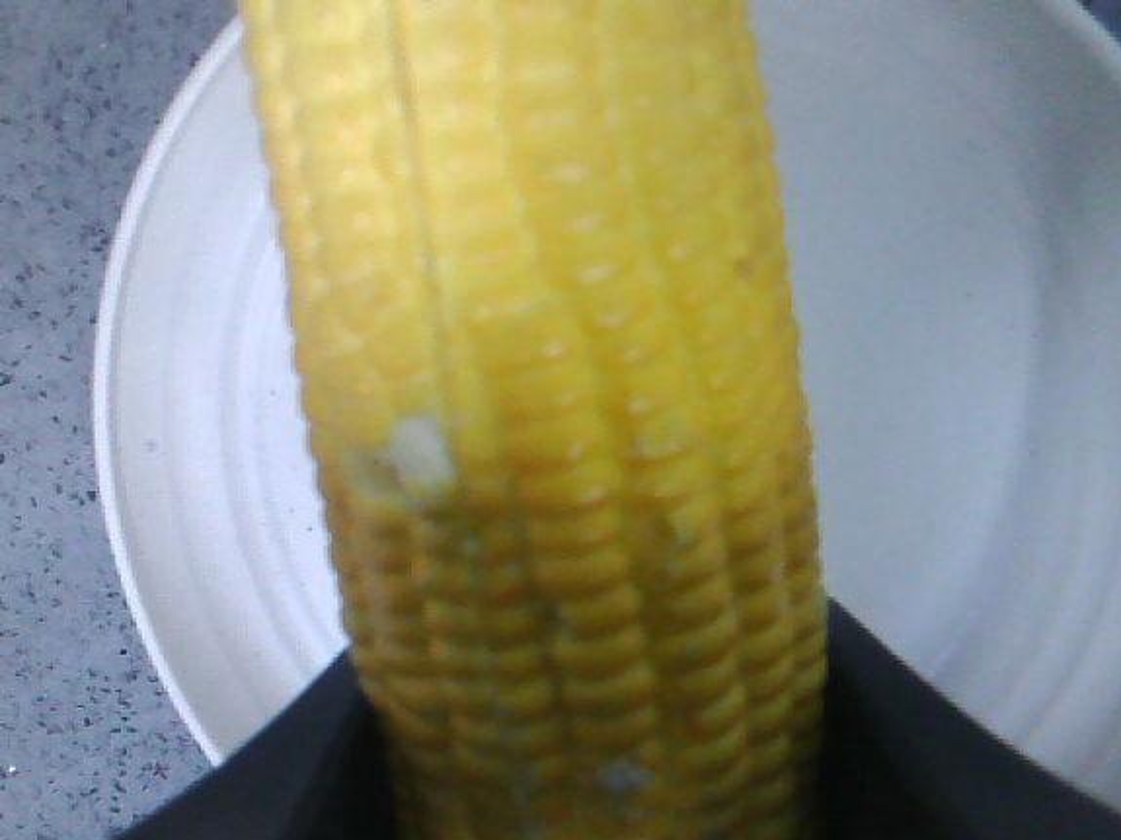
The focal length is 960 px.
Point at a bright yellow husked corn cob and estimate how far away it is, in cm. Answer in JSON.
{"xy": [527, 190], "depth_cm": 7.5}
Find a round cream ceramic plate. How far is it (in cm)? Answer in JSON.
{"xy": [1020, 264], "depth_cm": 14.9}
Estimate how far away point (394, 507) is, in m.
0.083
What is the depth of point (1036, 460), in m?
0.155
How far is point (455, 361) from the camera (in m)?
0.077
